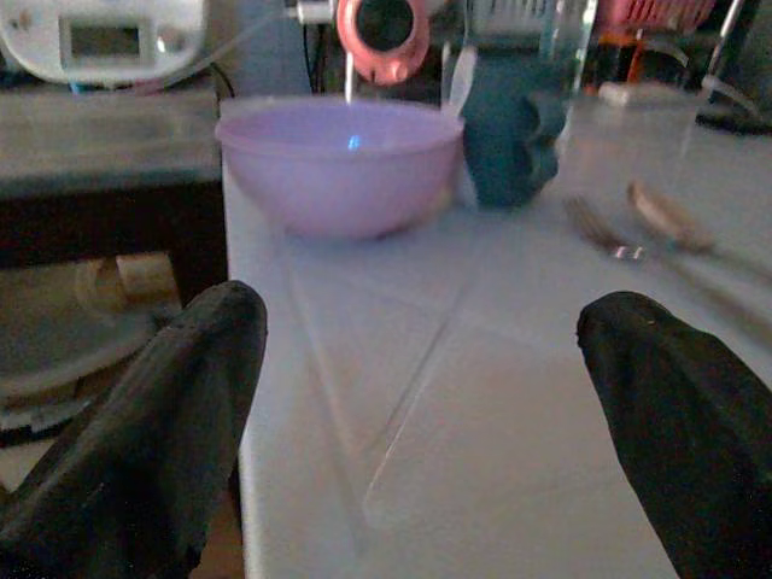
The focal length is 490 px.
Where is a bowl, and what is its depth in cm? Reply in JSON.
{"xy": [333, 168], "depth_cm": 23.6}
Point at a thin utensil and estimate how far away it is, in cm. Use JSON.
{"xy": [583, 216], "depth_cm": 31.3}
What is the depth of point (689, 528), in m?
0.069
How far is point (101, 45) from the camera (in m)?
0.691
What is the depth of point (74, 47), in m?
0.684
